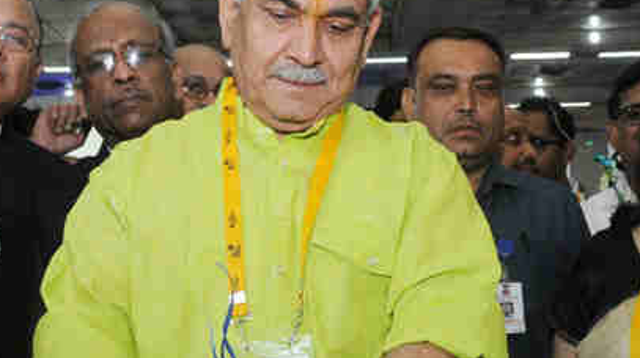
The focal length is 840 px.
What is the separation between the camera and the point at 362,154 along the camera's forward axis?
4.78ft

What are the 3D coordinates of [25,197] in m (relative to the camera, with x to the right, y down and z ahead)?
(-0.73, 0.05, 2.07)

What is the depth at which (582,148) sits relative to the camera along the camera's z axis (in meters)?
23.9

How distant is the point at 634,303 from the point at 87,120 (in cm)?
224

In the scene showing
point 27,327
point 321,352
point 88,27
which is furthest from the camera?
point 88,27

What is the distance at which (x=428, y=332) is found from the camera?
1.27 meters

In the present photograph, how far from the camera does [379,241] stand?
54.3 inches

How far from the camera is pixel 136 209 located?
1.41 meters

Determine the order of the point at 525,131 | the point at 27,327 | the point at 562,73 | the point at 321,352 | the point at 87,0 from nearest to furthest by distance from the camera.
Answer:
the point at 321,352
the point at 27,327
the point at 525,131
the point at 87,0
the point at 562,73

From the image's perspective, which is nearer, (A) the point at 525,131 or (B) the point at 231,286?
(B) the point at 231,286

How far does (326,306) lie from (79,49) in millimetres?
2197

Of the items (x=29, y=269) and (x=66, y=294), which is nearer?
(x=66, y=294)

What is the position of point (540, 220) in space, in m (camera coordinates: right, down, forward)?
(0.73, 0.14, 2.81)

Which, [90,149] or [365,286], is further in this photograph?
[90,149]

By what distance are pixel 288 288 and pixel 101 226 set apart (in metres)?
0.34

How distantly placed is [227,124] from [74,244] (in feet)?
1.11

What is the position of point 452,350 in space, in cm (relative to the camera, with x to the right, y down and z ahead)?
(20, 26, 126)

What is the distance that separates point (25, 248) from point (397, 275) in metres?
1.00

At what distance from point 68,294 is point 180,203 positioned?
238mm

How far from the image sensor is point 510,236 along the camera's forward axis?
2.77m

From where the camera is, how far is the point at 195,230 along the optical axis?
4.54 feet

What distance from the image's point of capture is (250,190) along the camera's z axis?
1.43 metres

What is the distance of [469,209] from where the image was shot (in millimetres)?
1458
